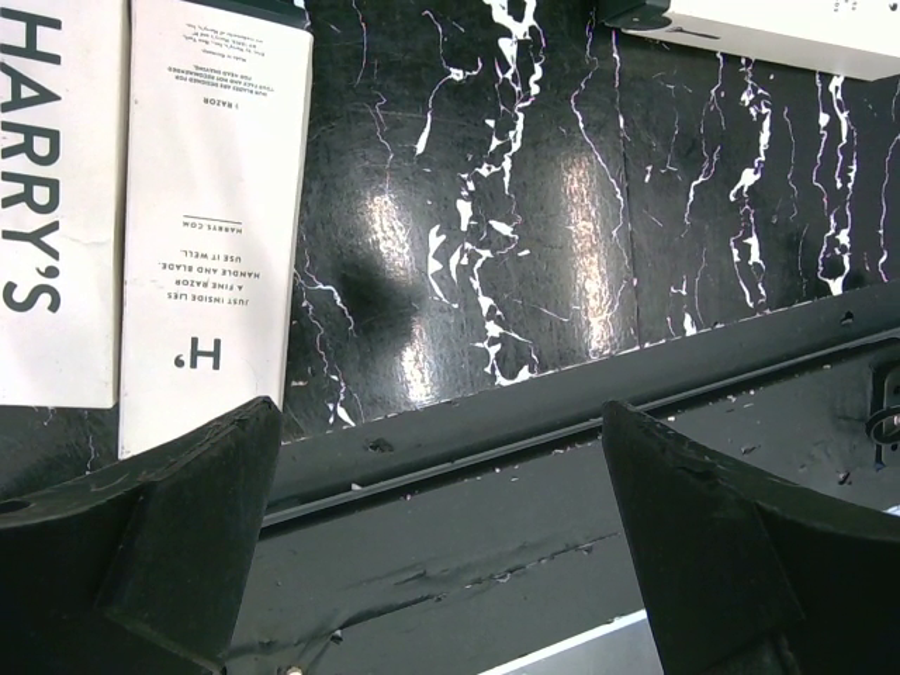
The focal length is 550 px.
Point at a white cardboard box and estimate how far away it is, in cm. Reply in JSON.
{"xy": [220, 78], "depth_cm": 18.6}
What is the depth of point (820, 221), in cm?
31.3
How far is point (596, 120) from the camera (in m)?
0.263
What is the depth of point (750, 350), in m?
0.330
